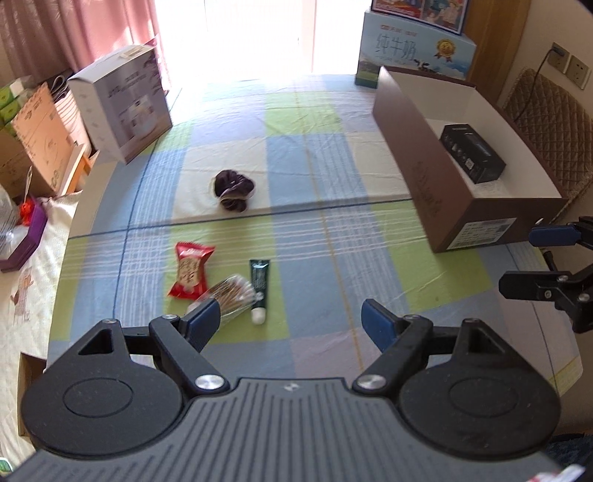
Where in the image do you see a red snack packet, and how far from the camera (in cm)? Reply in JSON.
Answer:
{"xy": [190, 274], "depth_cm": 29.5}

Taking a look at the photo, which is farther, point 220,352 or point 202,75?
point 202,75

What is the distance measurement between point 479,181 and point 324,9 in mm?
1443

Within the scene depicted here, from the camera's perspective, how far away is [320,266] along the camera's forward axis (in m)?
0.333

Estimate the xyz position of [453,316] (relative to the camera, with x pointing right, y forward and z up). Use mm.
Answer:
(201, 289, -99)

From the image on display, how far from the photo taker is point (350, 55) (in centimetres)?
148.0

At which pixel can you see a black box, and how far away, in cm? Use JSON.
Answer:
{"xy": [471, 154], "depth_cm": 40.4}

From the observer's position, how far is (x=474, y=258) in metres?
0.336

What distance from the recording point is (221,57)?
1375 millimetres

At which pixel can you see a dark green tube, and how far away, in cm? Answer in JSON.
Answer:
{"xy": [259, 289], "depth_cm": 30.1}

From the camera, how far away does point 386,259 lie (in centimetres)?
33.8

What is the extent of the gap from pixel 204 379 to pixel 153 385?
0.044 ft

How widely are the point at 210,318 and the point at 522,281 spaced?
7.11 inches

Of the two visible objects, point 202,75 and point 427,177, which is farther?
point 202,75

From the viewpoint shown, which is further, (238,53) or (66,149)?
(238,53)

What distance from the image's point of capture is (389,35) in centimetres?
46.8

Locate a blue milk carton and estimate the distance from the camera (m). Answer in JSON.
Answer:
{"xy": [415, 49], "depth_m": 0.471}

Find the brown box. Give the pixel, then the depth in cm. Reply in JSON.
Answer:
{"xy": [419, 178], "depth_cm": 36.5}

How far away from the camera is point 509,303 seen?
0.956 feet

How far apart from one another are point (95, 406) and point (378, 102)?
565 mm

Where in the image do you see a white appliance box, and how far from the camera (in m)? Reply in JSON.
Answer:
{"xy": [122, 107], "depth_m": 0.360}

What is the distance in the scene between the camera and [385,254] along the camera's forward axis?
1.122ft

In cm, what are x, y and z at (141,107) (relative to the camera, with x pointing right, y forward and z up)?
(-26.2, 39.6, 22.6)
